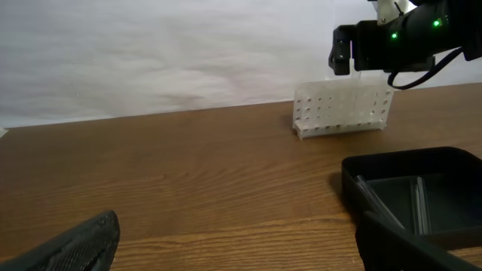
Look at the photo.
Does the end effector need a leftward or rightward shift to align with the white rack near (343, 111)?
right
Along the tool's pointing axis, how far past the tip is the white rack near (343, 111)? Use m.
0.366 m
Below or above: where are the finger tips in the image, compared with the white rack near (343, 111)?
below
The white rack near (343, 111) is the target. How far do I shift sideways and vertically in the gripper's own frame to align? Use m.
right: 0.190 m, down: 0.088 m
